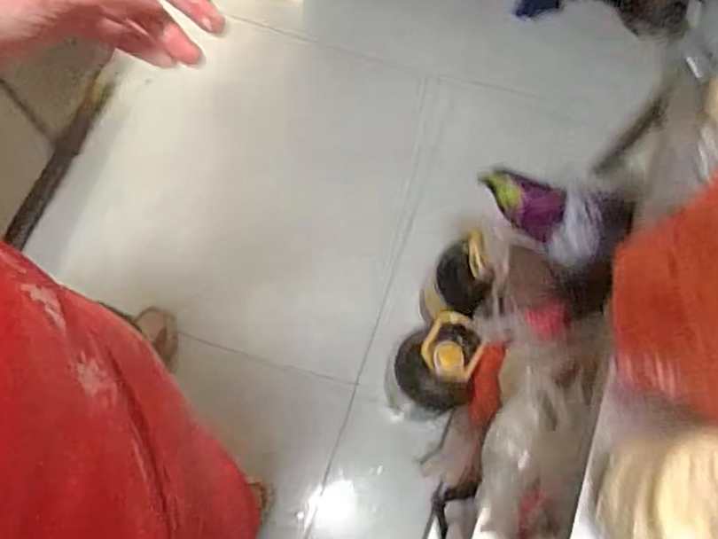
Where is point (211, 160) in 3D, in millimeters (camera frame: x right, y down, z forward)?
(-365, -271, 1558)

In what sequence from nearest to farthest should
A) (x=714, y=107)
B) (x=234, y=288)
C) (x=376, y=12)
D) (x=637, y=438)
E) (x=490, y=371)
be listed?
(x=637, y=438) → (x=714, y=107) → (x=490, y=371) → (x=234, y=288) → (x=376, y=12)

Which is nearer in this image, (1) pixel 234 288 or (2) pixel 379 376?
(2) pixel 379 376

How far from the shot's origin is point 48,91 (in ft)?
3.905

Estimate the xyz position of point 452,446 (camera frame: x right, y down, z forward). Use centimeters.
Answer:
(17.6, 33.3, 118.6)

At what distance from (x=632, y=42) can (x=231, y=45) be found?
1.042 meters

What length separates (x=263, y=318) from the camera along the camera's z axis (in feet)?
4.719

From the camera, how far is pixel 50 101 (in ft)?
3.948

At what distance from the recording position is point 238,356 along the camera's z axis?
1375mm

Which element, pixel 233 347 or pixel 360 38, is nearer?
pixel 233 347

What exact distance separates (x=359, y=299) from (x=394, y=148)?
1.324 feet

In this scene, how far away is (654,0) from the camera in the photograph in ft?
5.147

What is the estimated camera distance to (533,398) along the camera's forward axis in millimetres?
829

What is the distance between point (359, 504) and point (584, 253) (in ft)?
2.485

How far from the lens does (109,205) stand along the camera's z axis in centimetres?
150.2

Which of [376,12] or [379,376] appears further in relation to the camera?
[376,12]

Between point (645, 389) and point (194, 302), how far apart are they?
1109 mm

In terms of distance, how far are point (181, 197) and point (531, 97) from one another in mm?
1045

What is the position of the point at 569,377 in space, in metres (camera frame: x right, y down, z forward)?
(0.272, 0.139, 0.812)

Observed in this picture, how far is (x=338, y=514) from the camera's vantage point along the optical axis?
132.7cm

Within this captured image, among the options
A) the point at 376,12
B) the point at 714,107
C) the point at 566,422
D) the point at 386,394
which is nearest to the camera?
the point at 714,107

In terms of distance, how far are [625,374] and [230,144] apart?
122.3 centimetres

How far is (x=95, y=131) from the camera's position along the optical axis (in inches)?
60.04
